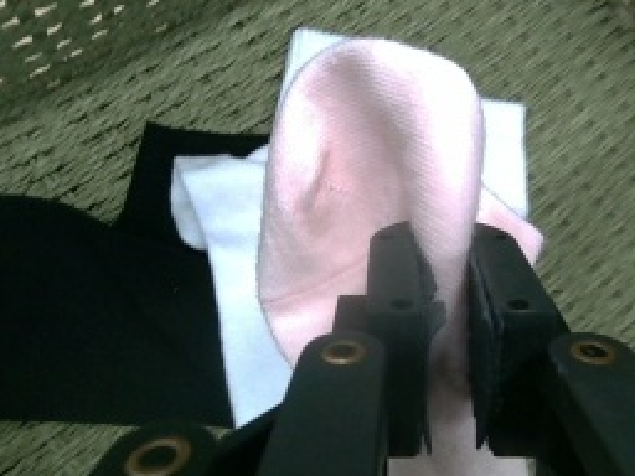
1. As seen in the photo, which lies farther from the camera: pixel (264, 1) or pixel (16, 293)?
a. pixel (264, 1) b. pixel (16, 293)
a
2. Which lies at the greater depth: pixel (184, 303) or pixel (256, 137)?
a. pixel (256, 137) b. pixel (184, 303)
a
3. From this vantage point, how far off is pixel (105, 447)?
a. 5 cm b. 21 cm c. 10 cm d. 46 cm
b
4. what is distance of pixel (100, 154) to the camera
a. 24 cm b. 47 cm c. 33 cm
a
